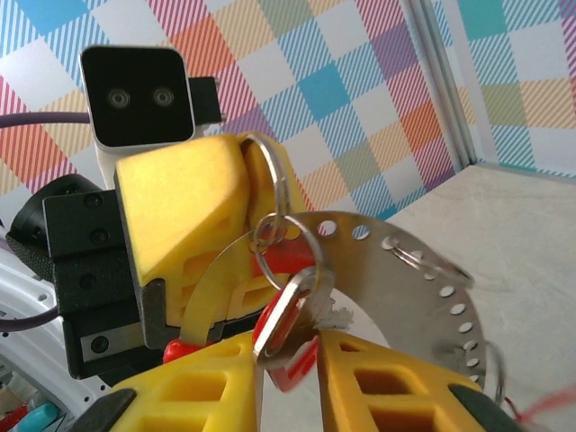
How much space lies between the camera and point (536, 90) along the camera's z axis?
59.6 cm

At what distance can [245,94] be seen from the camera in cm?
67.2

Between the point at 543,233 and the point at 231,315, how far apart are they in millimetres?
582

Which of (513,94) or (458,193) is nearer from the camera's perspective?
(513,94)

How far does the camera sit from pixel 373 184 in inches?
31.62

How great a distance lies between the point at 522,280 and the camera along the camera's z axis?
1.559ft

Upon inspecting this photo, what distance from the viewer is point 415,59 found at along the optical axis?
2.447ft

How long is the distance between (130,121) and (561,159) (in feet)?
2.41

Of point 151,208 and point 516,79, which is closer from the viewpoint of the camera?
point 151,208

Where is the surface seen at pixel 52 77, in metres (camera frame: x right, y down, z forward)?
(-0.383, -0.231, 0.581)

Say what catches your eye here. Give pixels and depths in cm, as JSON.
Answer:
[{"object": "perforated metal plate", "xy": [395, 270], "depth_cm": 8.2}]

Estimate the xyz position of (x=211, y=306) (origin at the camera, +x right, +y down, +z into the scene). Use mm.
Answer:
(-19, 24, 96)

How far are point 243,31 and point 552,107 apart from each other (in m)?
0.55

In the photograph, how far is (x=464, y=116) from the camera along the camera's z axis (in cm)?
78.0

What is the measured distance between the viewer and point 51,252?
124 millimetres

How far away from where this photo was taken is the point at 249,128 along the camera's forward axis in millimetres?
692

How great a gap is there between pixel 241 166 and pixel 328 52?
698 mm

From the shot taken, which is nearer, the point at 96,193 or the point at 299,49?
the point at 96,193
